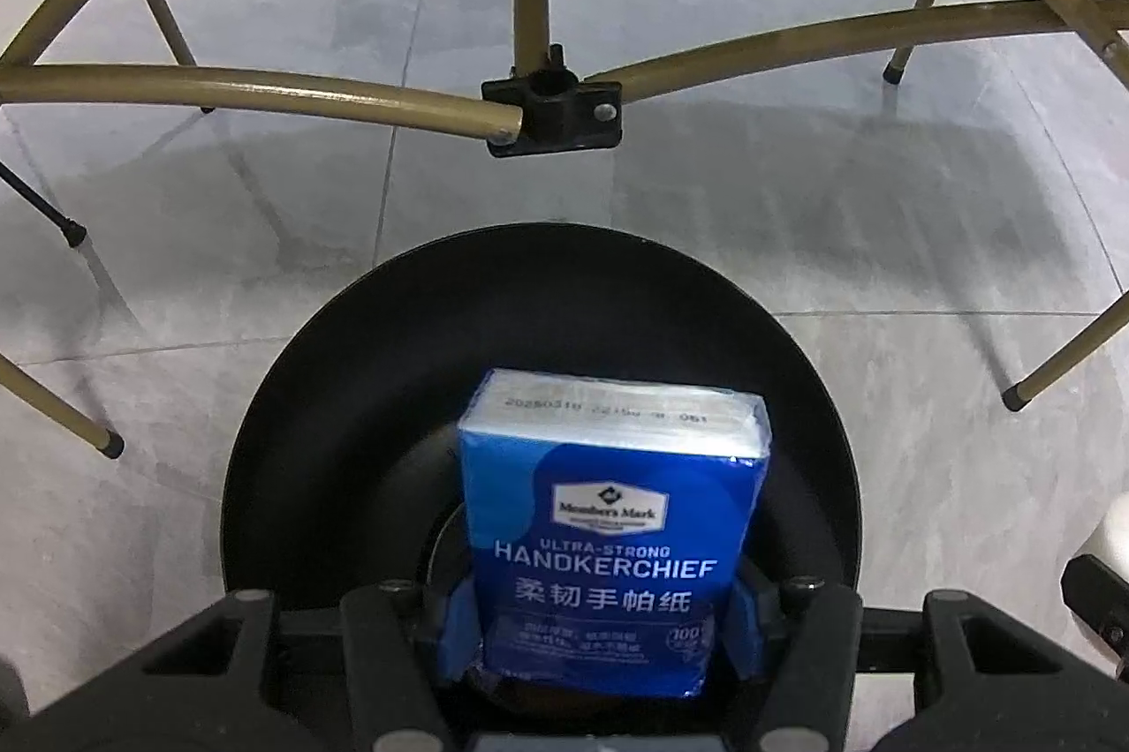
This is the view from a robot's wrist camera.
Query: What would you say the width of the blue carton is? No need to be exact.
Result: My estimate is 48 mm.
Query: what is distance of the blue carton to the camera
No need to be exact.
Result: Close to 109 mm.
